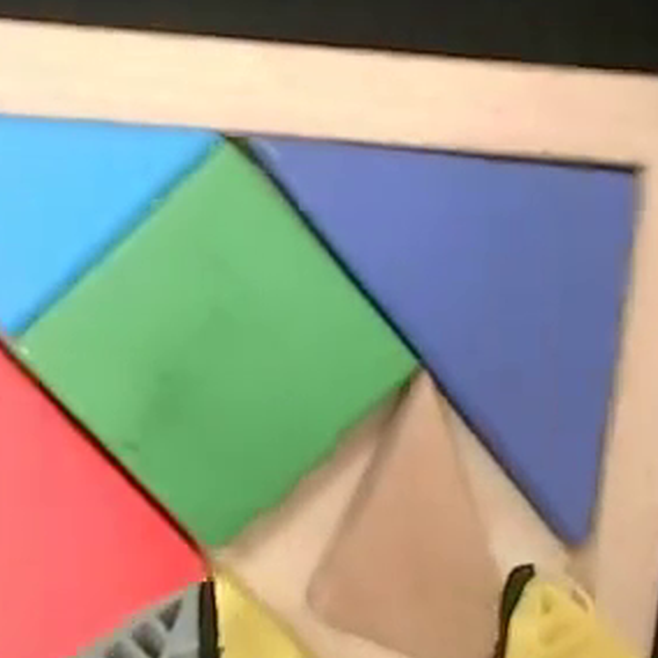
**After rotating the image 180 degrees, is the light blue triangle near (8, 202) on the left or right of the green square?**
right

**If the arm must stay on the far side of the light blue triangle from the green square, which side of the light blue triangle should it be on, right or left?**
left

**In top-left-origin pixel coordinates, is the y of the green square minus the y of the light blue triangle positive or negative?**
positive

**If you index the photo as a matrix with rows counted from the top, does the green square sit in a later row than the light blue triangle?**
yes

